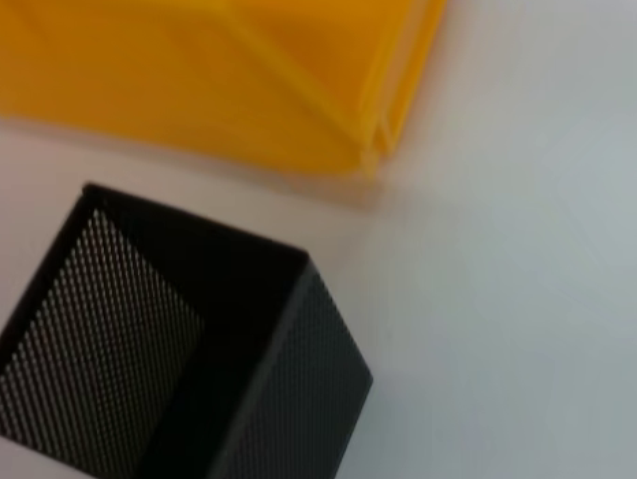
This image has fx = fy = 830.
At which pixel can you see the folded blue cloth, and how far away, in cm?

I can't answer that: there isn't a folded blue cloth in the photo.

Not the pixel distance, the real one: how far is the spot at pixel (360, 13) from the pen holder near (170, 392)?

19.0 centimetres.

